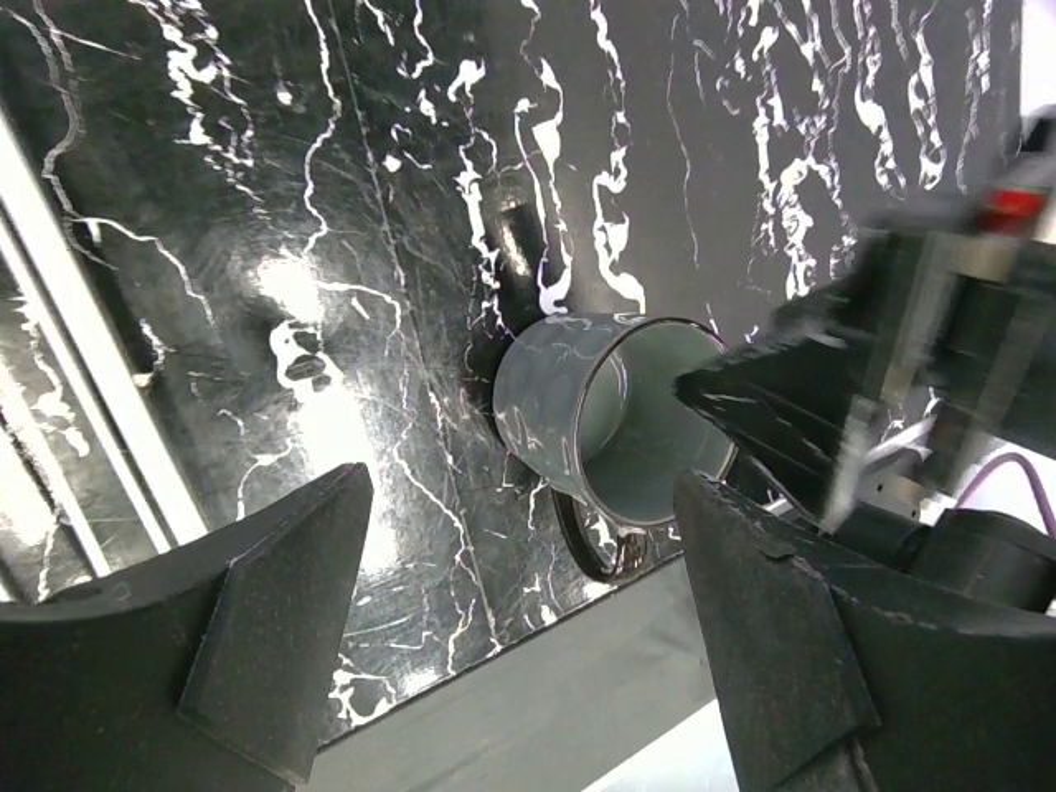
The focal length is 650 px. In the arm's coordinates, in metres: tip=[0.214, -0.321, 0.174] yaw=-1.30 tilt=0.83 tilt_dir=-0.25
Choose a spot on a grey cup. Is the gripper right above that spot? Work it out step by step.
Grey cup: at (639, 433)
Spot straight below the gripper: (351, 388)
Error right in the picture ≈ 0.139 m
Error up in the picture ≈ -0.027 m
Picture right, in the arm's axes = (cos(yaw), sin(yaw)) = (cos(-1.30), sin(-1.30)) = (0.267, -0.964)
Picture up, in the arm's axes = (-sin(yaw), cos(yaw)) = (0.964, 0.267)
Move = error right × picture right + error up × picture up = 0.139 × (0.267, -0.964) + (-0.027) × (0.964, 0.267) = (0.011, -0.141) m
Target = tip + move = (0.214, -0.321) + (0.011, -0.141) = (0.225, -0.462) m
Length of the move = √(0.011² + (-0.141)²) = 0.141 m
Lined up (within 0.02 m)? 0.141 ≥ 0.02, so no
